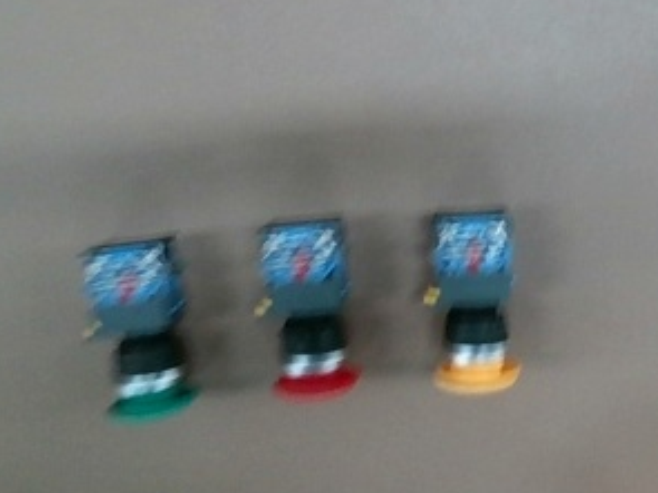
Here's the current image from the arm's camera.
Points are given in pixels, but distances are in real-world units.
The estimated distance from the spot at pixel x=271, y=282 to the spot at pixel x=601, y=255 is 15.2cm.
The spot at pixel x=601, y=255 appears at a camera distance of 39.3cm.
Measured from the camera, the spot at pixel x=271, y=282 is 38.9cm away.
The spot at pixel x=511, y=63 has a depth from the camera of 38.0cm.
Looking through the camera, the spot at pixel x=471, y=128 is about 38.9cm away.
